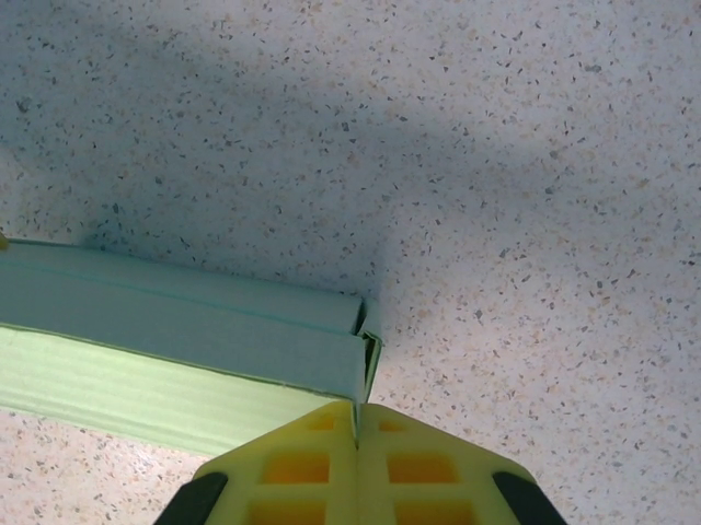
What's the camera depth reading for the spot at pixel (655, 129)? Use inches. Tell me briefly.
Roughly 7.9in from the viewpoint.
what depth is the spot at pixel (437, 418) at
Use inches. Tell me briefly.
I'd estimate 8.3in.
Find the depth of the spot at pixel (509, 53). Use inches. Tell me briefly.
Depth: 8.0in.
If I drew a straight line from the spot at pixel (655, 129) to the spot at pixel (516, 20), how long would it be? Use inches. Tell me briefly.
Approximately 3.3in.
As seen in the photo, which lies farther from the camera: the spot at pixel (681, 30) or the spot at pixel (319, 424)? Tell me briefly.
The spot at pixel (681, 30), I'd say.
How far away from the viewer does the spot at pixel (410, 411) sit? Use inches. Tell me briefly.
The camera is 8.3in from the spot at pixel (410, 411).
